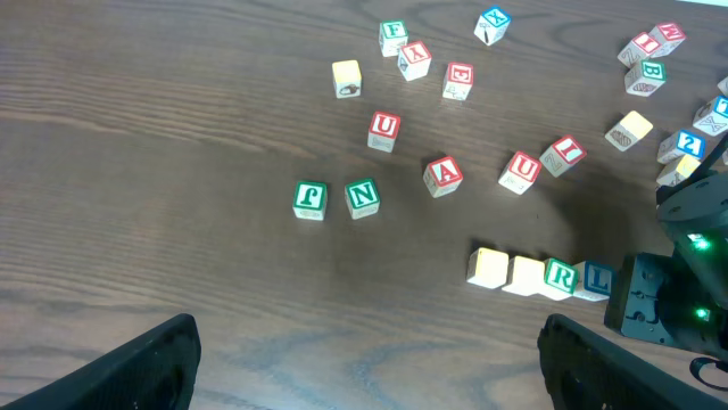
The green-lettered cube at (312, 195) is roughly 3.1 cm across.
